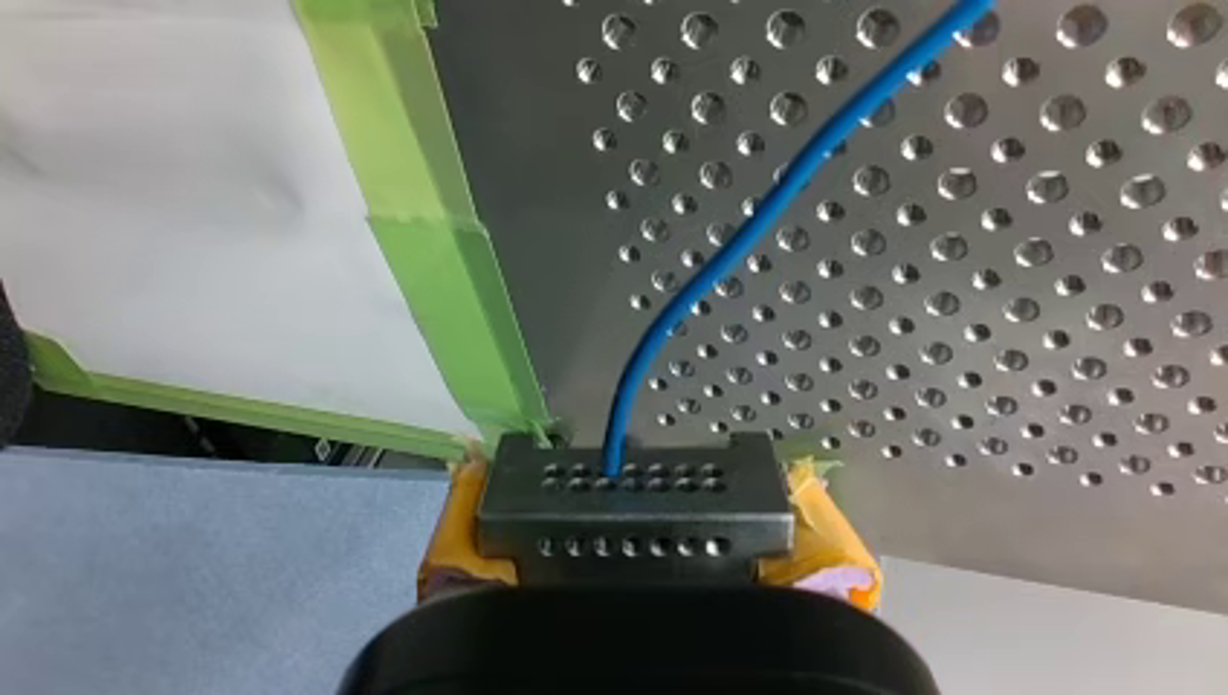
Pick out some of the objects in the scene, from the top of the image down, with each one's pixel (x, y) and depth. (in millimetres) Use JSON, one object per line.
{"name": "green tape", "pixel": [377, 73], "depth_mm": 248}
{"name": "white board", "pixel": [181, 201], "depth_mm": 326}
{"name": "perforated metal plate", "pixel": [1000, 302], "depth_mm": 242}
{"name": "green tape", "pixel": [56, 369], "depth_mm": 474}
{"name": "green tape", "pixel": [797, 447], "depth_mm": 320}
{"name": "white board", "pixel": [974, 632], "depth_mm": 415}

